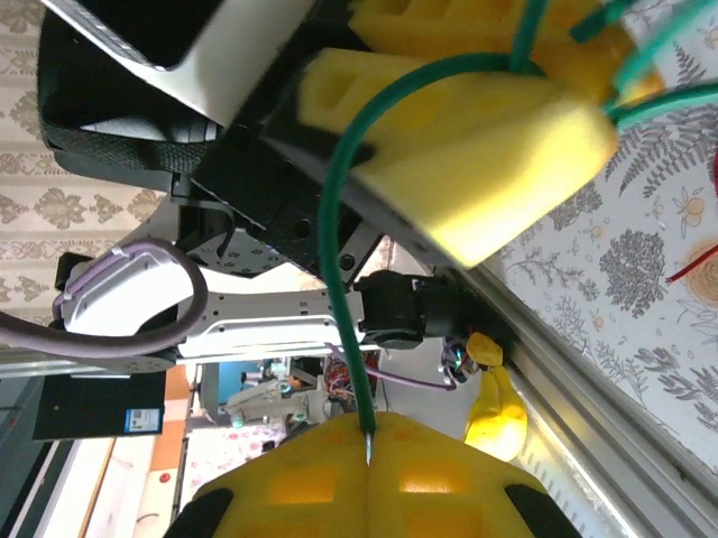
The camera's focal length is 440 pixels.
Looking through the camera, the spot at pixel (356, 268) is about 16 cm away.
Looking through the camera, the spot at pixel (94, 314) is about 34 cm away.
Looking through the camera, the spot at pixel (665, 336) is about 29 cm away.
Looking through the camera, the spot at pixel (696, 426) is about 27 cm away.
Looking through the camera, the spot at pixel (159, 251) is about 29 cm away.
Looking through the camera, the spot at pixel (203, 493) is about 6 cm away.
